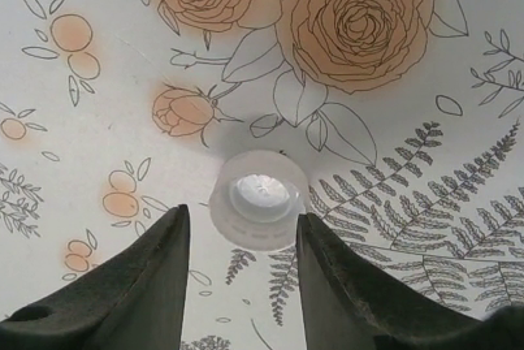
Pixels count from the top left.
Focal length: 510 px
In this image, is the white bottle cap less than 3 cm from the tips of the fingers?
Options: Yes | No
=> Yes
